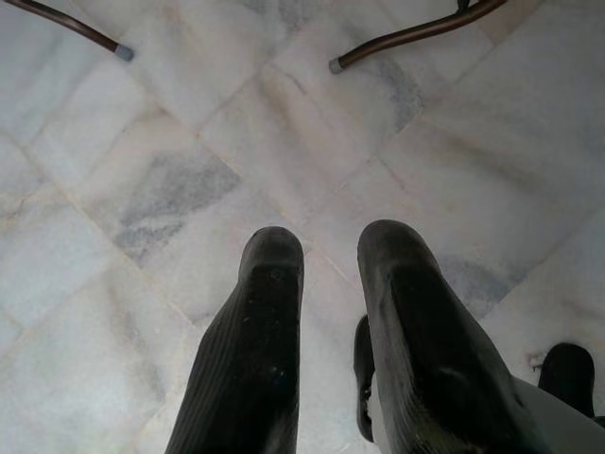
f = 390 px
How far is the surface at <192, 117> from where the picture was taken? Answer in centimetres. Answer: 72.9
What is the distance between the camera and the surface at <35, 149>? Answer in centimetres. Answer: 76.3
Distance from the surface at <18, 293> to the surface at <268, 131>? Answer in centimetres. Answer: 55.0
